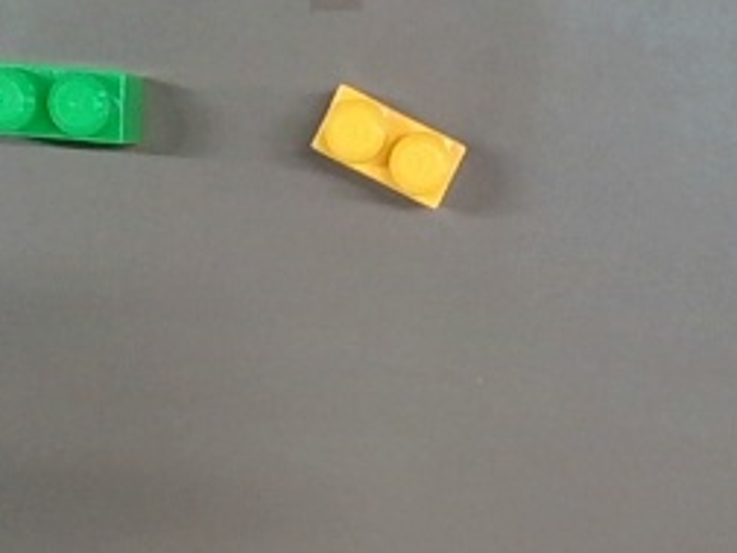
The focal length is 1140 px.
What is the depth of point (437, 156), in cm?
48.8
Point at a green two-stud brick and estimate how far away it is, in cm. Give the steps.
Pixel: (21, 100)
Edge pixels: (56, 137), (63, 67)
Size in pixels = sqrt((63 - 56)^2 + (137 - 67)^2) = 70 px
Physical size ≈ 3.0 cm
Depth = focal length * physical size / size in pixels = 1140 * 3.0 / 70 = 48.9 cm
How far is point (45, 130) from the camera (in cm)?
49.8
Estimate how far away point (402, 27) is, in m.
0.525
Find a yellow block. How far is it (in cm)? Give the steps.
Pixel: (361, 136)
Edge pixels: (324, 114), (453, 179)
Size in pixels = sqrt((453 - 324)^2 + (179 - 114)^2) = 144 px
Physical size ≈ 6.2 cm
Depth = focal length * physical size / size in pixels = 1140 * 6.2 / 144 = 49.1 cm
